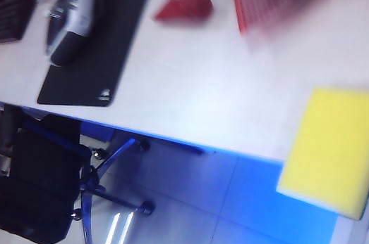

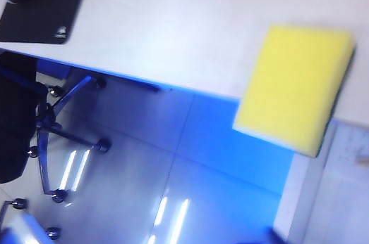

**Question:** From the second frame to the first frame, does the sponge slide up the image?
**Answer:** no

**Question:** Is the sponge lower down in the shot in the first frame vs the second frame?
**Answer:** yes

